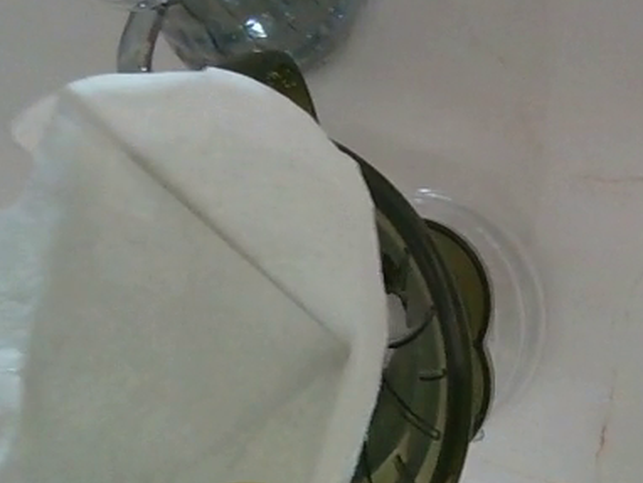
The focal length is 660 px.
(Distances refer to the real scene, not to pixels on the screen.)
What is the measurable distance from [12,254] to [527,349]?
211 mm

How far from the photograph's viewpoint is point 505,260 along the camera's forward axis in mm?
281

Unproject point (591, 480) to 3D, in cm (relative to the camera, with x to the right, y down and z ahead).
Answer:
(11.3, 10.1, 26.2)

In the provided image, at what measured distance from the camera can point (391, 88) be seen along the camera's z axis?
0.306 m

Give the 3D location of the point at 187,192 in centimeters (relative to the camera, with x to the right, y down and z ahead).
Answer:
(-2.6, -0.9, 13.4)

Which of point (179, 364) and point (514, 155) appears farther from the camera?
point (514, 155)

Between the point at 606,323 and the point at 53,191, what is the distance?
0.717 ft

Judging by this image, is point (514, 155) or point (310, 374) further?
point (514, 155)

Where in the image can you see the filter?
(164,350)

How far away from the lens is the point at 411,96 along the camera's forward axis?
302 millimetres

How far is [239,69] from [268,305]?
0.054m

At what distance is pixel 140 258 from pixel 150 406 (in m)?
0.030

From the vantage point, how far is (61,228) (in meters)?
0.131

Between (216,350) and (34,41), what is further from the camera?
(34,41)

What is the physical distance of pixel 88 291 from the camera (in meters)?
0.134

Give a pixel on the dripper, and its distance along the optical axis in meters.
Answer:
(440, 384), 0.124 meters

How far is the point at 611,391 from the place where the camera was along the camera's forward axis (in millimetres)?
261

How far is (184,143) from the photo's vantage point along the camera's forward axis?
128 millimetres

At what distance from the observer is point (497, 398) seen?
28.0 centimetres
